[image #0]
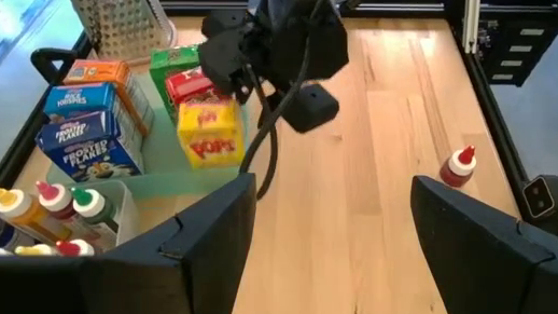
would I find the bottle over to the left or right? Left
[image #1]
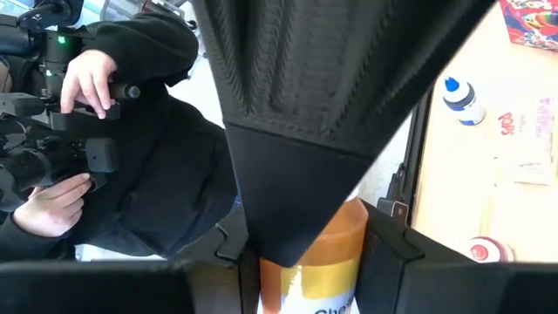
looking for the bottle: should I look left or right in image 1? Right
